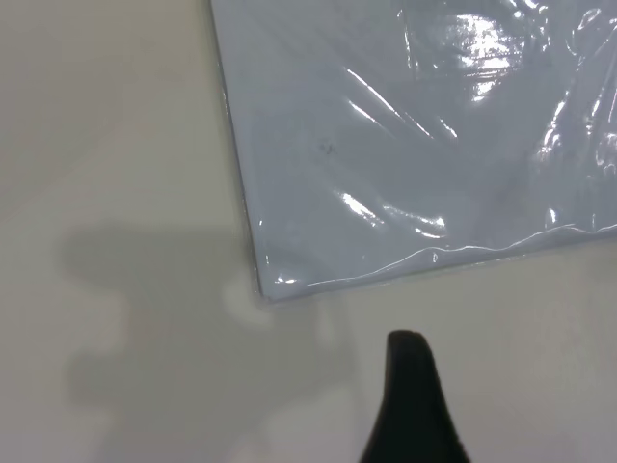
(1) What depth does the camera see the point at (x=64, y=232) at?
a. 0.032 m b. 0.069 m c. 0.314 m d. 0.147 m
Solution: c.
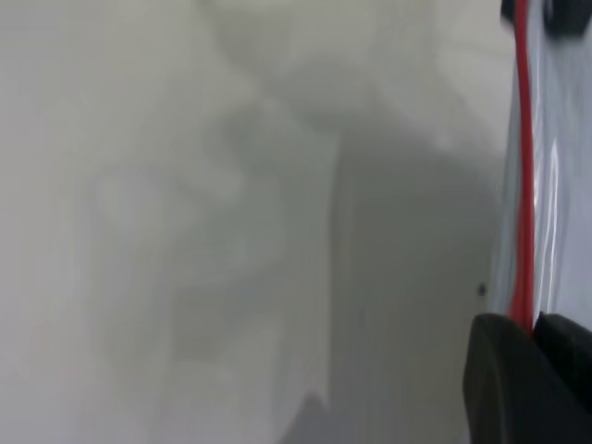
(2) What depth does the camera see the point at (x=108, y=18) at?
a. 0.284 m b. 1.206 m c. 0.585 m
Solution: a.
